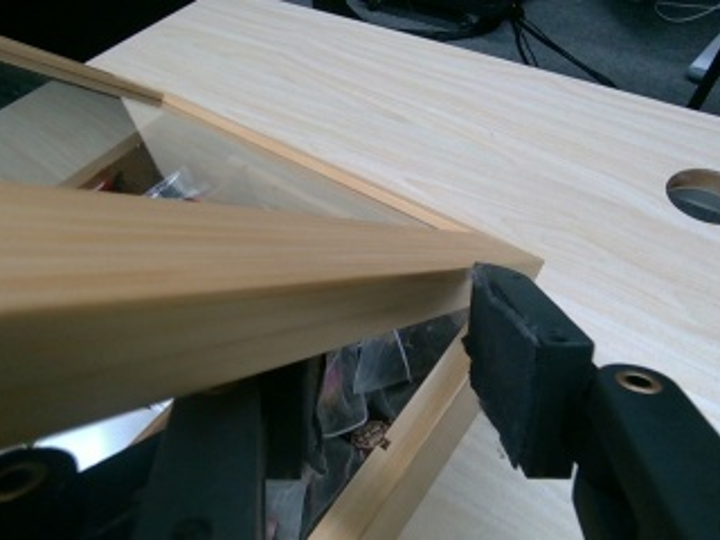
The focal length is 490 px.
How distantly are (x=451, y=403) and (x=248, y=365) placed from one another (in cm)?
11.7

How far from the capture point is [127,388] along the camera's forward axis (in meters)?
0.05

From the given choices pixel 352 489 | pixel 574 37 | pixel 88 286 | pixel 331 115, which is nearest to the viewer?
pixel 88 286

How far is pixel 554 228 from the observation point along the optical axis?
0.990ft

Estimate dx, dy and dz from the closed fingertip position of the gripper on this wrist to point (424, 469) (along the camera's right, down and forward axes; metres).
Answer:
(0.016, 0.067, 0.068)

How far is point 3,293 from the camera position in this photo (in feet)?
0.12

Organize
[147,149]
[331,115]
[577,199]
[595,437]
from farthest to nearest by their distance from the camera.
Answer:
[331,115]
[577,199]
[147,149]
[595,437]

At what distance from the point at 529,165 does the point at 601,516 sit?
305 millimetres

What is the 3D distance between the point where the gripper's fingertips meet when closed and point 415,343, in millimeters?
85

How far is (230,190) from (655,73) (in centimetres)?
157.6

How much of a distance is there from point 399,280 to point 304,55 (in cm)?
43.0

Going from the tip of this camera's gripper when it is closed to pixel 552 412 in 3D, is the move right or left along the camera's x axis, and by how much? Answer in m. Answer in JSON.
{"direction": "right", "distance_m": 0.021}

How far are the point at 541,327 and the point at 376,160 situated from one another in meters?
0.29

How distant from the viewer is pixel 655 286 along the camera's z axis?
0.884ft

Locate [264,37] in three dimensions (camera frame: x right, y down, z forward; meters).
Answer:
(-0.096, -0.233, 0.487)

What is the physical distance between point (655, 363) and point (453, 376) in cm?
13.6

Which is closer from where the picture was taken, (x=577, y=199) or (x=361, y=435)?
(x=361, y=435)

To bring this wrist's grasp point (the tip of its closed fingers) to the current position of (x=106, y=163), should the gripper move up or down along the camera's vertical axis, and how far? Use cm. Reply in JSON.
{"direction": "up", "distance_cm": 6.4}

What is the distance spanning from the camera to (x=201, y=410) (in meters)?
0.06

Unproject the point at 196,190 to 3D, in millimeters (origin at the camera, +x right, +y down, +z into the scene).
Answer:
(-88, -43, 264)

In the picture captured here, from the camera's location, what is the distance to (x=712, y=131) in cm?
34.3

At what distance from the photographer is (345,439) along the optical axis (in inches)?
7.30

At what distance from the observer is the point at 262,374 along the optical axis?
7.1 cm

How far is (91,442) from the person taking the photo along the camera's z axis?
200 mm

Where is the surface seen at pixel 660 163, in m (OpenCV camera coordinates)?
(0.201, -0.072, 0.328)

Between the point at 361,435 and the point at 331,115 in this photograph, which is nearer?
the point at 361,435

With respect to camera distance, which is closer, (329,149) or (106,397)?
(106,397)
